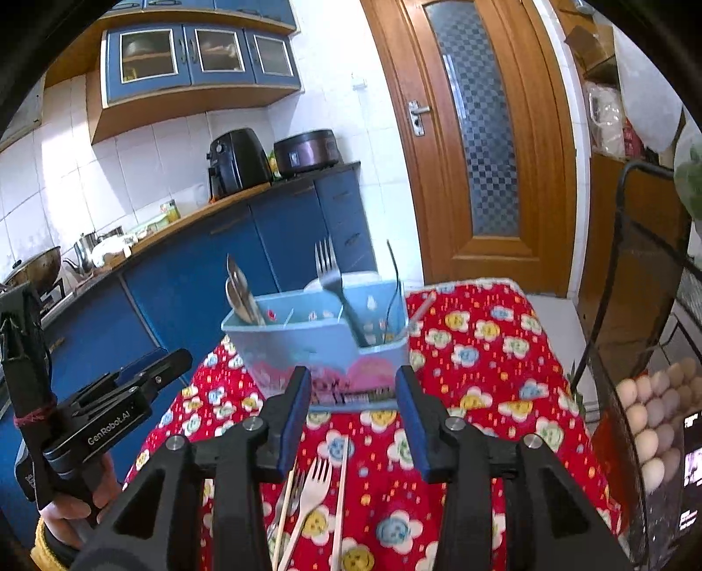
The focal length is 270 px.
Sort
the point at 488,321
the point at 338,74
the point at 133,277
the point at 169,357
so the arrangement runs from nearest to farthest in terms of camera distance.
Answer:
the point at 169,357 → the point at 488,321 → the point at 133,277 → the point at 338,74

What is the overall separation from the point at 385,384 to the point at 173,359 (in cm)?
19.9

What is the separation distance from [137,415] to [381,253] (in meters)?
1.557

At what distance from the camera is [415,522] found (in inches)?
6.68

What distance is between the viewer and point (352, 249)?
4.526ft

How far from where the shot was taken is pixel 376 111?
110.4cm

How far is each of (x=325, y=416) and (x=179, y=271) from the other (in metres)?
0.569

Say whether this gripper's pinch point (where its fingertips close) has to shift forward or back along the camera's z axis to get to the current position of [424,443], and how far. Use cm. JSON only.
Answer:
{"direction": "back", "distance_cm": 5.7}

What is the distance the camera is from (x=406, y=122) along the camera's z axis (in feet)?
3.477

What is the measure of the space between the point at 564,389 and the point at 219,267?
2.719 feet

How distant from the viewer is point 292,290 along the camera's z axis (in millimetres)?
1013

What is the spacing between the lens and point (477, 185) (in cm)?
110.4

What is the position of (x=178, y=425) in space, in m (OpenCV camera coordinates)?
(-0.260, 0.180, 0.313)

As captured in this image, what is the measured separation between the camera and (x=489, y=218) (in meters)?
1.165

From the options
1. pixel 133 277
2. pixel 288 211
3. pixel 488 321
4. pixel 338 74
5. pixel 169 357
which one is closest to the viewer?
pixel 169 357

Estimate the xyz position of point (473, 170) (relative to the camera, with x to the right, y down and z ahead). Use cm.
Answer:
(57.8, -63.9, 107.1)

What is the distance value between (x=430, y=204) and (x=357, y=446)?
49.74 inches

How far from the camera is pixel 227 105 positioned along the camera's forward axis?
1015mm

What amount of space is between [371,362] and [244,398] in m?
0.229

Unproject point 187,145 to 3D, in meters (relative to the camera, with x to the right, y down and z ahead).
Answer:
(-0.788, -0.767, 0.943)

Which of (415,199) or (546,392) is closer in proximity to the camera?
(546,392)

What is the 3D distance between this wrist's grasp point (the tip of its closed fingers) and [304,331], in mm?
116

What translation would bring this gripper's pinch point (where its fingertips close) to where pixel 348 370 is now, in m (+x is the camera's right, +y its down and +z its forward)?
(-0.005, 0.027, 0.126)

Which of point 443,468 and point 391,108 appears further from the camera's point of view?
point 391,108

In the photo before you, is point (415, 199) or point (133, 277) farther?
point (415, 199)

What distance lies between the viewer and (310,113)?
123.9 centimetres

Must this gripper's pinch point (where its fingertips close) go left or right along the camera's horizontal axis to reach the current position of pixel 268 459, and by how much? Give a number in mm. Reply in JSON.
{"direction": "left", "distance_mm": 25}
